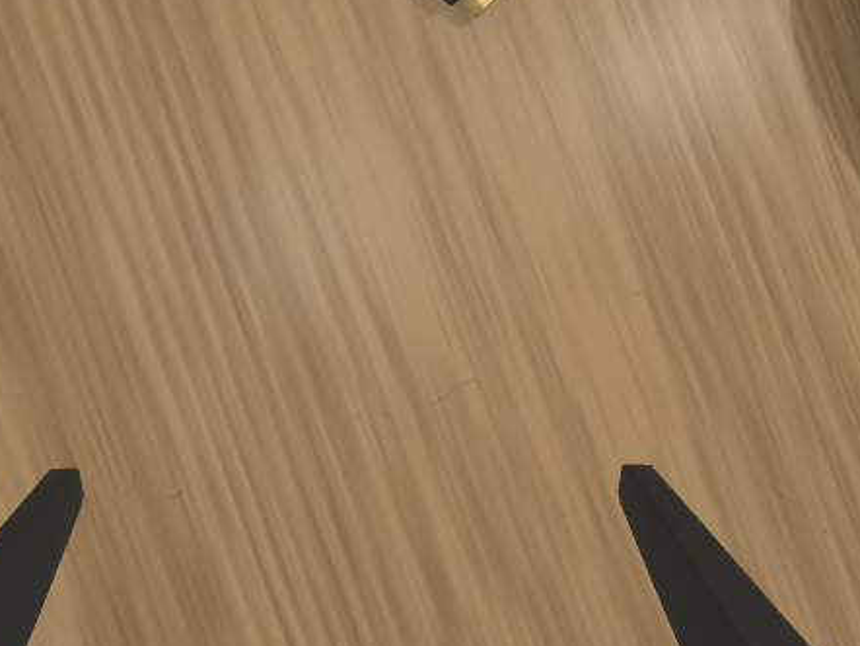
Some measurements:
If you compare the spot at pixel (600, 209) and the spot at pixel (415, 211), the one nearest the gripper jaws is the spot at pixel (415, 211).
